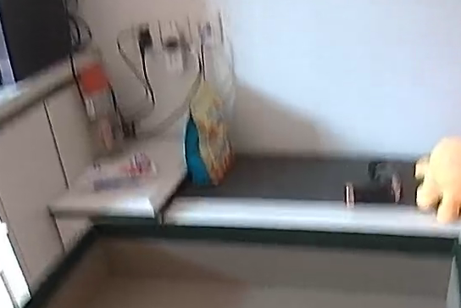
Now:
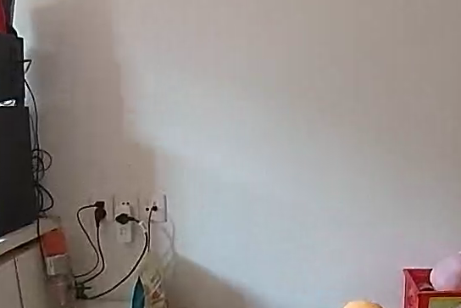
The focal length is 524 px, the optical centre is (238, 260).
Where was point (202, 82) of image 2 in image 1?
out of view
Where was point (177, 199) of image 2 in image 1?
[233, 19]
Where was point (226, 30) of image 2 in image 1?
out of view
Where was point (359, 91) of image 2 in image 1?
out of view
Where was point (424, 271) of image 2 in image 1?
out of view
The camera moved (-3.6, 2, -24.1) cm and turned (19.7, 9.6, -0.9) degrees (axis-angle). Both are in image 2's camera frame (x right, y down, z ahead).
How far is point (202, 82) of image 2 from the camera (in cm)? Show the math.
Match in image 1: out of view, so can't triangulate
Estimated depth: about 150.8 cm
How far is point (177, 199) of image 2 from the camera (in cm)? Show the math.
Match in image 1: (233, 19)
Lens distortion: too large to triangulate
Estimated depth: about 159.5 cm
